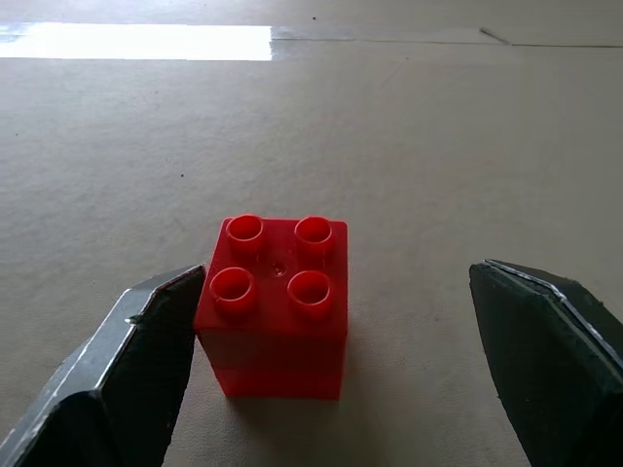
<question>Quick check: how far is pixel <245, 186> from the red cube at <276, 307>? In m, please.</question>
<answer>About 0.084m.</answer>
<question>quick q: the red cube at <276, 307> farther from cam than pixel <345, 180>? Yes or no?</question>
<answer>No.</answer>
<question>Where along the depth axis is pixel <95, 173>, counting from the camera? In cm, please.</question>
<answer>About 16.4cm.</answer>
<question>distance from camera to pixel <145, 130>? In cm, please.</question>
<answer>About 18.6cm.</answer>
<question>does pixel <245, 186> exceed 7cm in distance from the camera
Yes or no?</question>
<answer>Yes.</answer>
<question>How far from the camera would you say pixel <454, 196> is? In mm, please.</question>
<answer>About 153mm.</answer>
